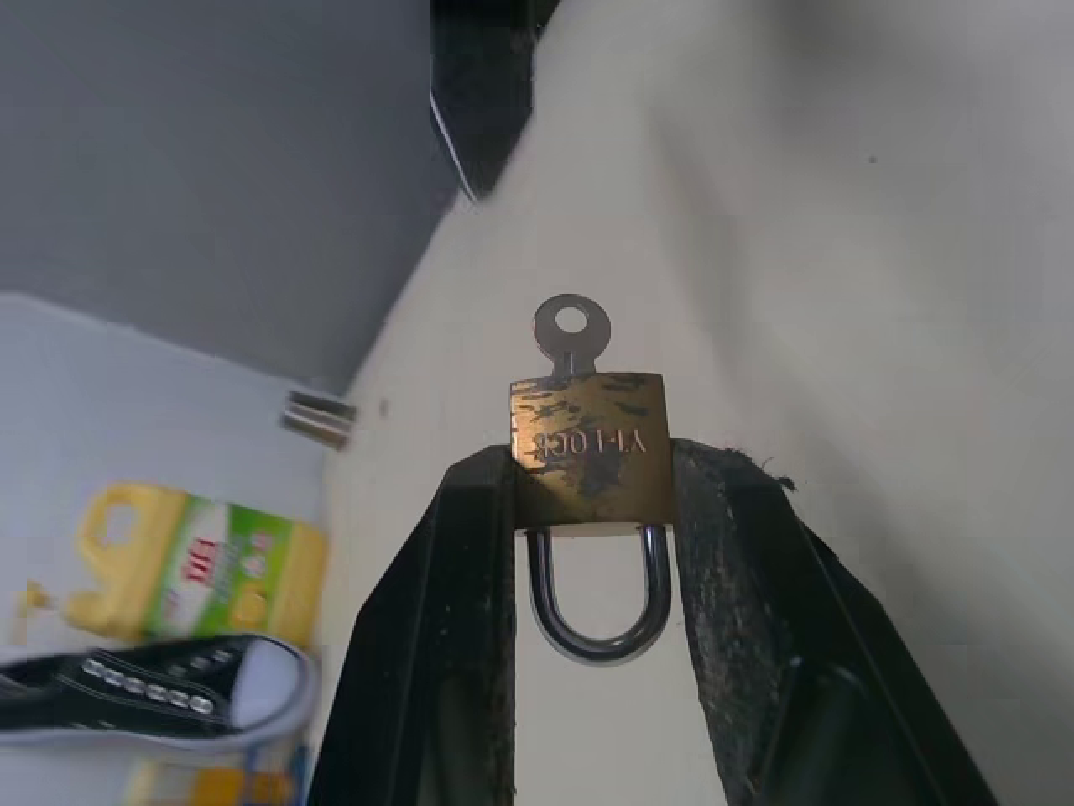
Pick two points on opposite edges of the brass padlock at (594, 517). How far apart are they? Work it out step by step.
Physical size ≈ 6.1 cm
Endpoints: (584, 298), (602, 664)
Apparent size = √((602 − 584)² + (664 − 298)²) = 366 px
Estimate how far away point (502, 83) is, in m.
0.13
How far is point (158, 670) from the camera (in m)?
0.53
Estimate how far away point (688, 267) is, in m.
0.24
